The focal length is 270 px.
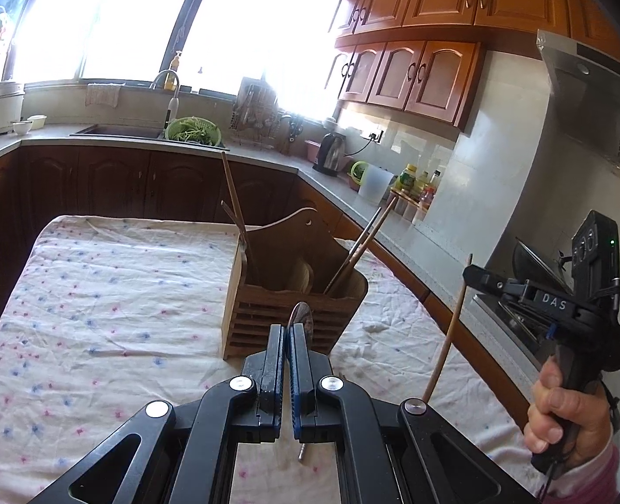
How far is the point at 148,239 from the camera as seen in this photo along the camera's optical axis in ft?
1.453

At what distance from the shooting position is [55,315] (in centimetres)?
22.5

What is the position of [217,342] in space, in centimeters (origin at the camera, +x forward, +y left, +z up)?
(32.1, 11.8, -11.6)

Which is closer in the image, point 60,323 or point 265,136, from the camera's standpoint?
point 60,323

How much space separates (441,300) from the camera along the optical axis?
62.0 cm

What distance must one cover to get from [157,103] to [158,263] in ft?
4.617

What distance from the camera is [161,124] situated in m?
1.325

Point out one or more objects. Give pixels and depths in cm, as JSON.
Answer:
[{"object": "metal spoon", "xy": [301, 315], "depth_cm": 13.1}, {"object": "wooden utensil holder", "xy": [292, 282], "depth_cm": 31.5}]

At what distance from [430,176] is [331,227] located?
644 millimetres

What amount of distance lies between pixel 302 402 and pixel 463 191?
1.049m

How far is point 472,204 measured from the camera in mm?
859

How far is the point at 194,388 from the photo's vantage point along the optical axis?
24.9cm

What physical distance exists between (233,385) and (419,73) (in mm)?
1365

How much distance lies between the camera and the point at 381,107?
1.283 m

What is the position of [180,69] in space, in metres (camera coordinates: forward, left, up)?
(1.279, 0.780, 1.174)

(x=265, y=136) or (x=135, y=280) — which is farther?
(x=265, y=136)

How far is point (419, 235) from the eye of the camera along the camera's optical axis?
1001 mm
